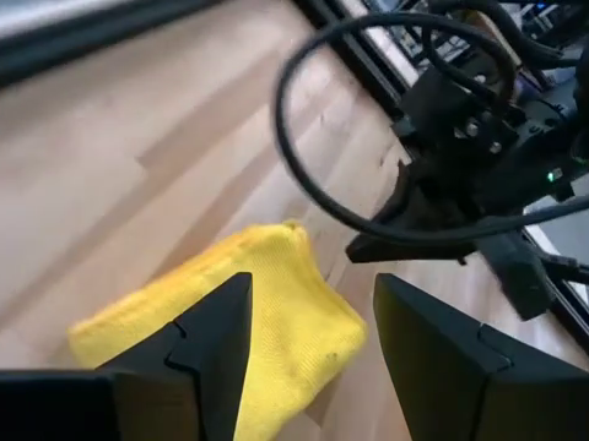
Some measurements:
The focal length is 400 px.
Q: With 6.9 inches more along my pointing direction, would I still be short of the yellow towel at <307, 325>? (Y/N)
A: N
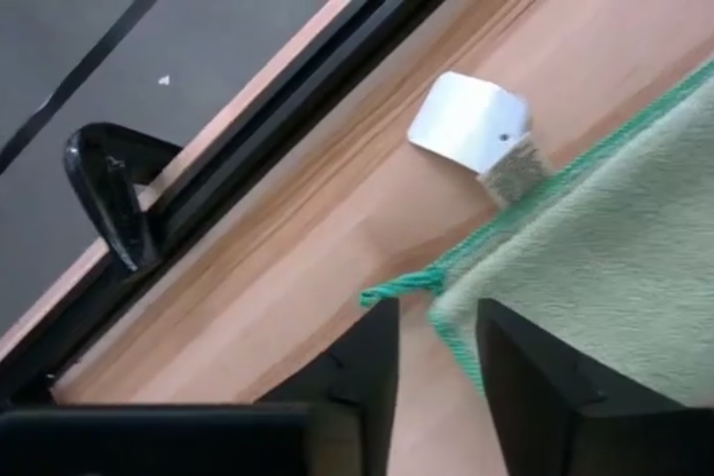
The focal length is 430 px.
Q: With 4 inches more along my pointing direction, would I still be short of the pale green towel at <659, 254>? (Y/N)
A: N
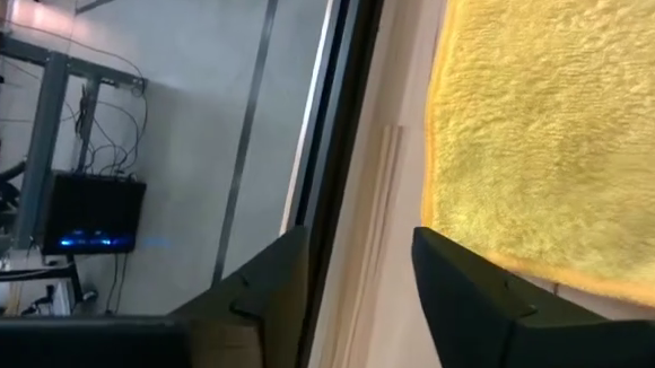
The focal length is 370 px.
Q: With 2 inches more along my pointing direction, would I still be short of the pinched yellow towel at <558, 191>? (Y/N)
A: N
